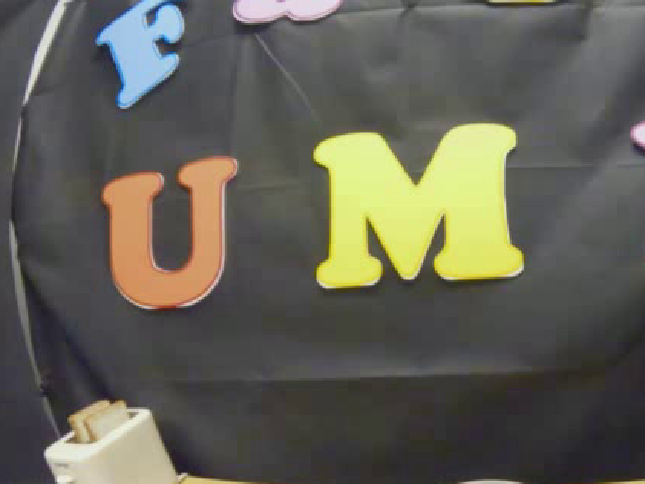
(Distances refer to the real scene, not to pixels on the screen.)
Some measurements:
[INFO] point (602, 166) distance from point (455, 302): 15.3 in
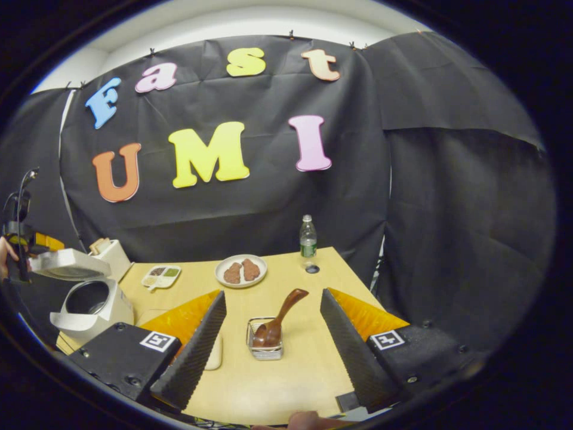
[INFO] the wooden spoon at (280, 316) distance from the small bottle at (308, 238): 14.8 in
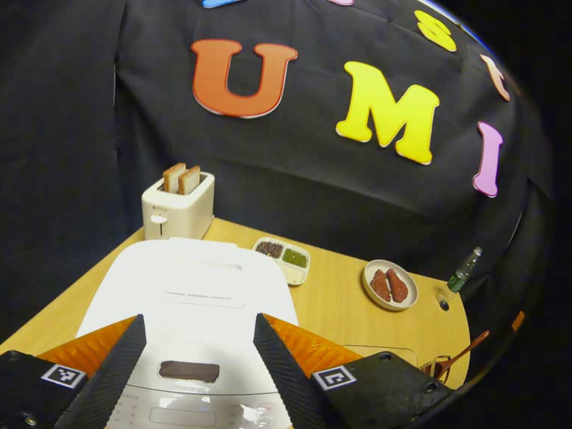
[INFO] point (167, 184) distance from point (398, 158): 26.1 in
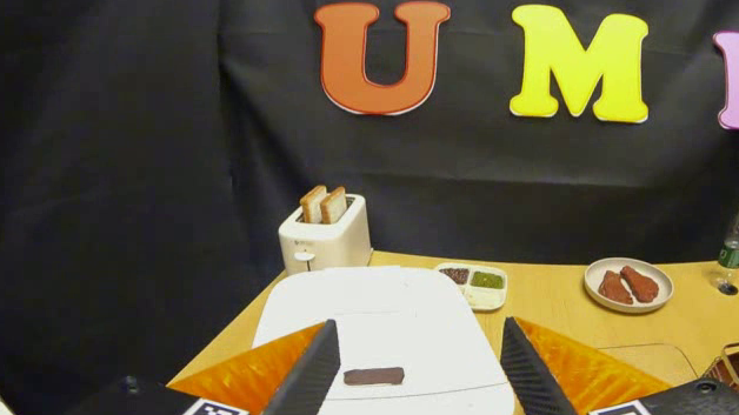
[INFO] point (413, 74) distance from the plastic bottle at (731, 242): 31.2 in
